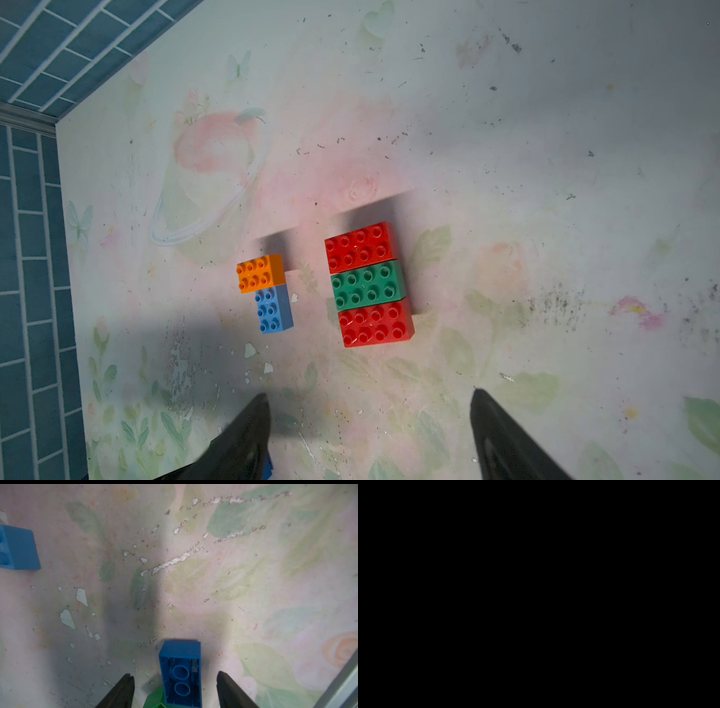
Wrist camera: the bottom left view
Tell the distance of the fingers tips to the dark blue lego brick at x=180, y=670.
Approximately 0.7 centimeters
